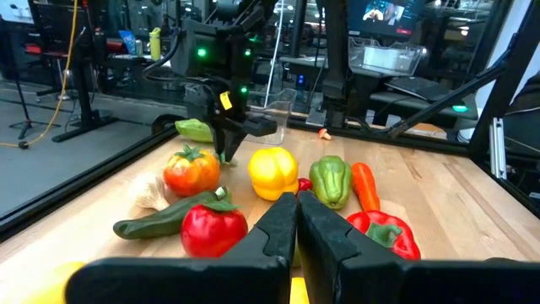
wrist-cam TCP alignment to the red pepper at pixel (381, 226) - right 9.6cm, down 10.2cm
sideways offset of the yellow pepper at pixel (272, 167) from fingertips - left 1.1cm
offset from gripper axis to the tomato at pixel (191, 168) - left 12.6cm, down 9.6cm
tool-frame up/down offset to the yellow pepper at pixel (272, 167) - down 10.1cm
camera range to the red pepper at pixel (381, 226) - 26.7cm
